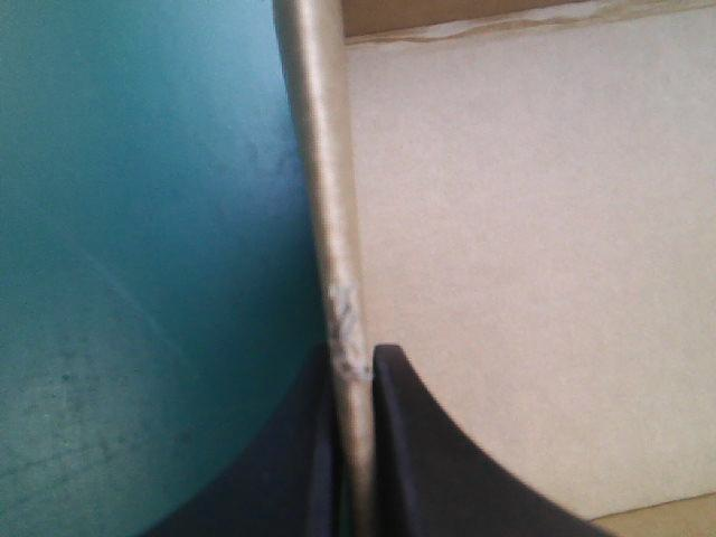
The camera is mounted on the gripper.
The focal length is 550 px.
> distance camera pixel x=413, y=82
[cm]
Roughly 20.4 centimetres
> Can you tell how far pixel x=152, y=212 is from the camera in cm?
Roughly 20.2 centimetres
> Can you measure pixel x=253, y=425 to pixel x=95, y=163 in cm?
Roughly 11.1 centimetres
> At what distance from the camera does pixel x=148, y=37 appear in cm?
Roughly 20.0 centimetres
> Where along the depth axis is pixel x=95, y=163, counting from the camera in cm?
Roughly 20.0 centimetres
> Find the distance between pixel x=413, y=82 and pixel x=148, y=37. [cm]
Roughly 9.7 centimetres
